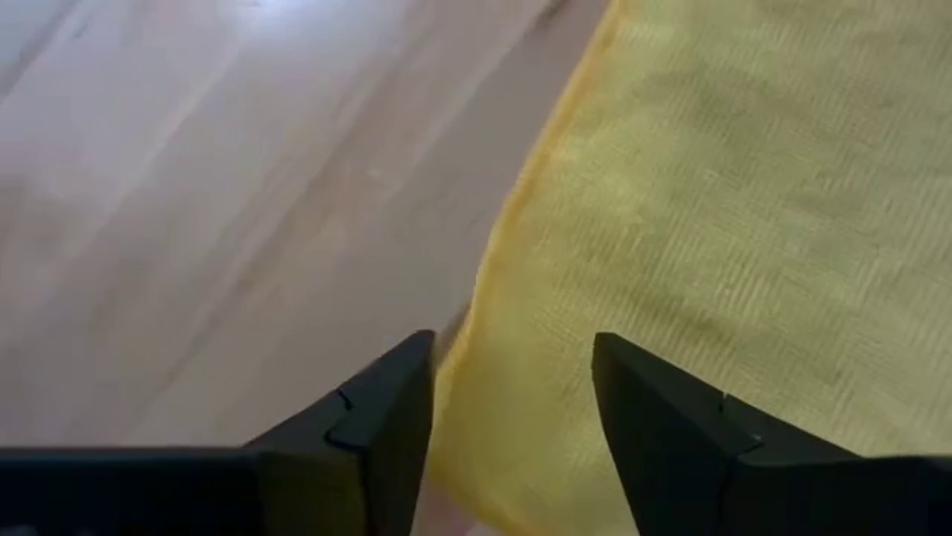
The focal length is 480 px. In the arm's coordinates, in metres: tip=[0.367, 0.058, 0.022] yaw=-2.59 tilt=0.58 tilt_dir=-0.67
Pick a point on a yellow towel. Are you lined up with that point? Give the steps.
Yellow towel: pixel (725, 224)
Going straight down, the gripper lands at: (538, 358)
Offset right in the image ≈ 0.054 m
Offset up in the image ≈ 0.037 m
Image right, in the arm's axes = (cos(yaw), sin(yaw)) = (cos(-2.59), sin(-2.59)) = (-0.852, -0.524)
Image up, in the arm's axes = (-sin(yaw), cos(yaw)) = (0.524, -0.852)
Move = offset right × image right + offset up × image up = 0.054 × (-0.852, -0.524) + 0.037 × (0.524, -0.852) = (-0.027, -0.060) m
Target = tip + move = (0.367, 0.058) + (-0.027, -0.060) = (0.340, -0.002) m
Length of the move = √((-0.027)² + (-0.060)²) = 0.066 m
Lined up (within 0.02 m)? 0.066 ≥ 0.02, so no
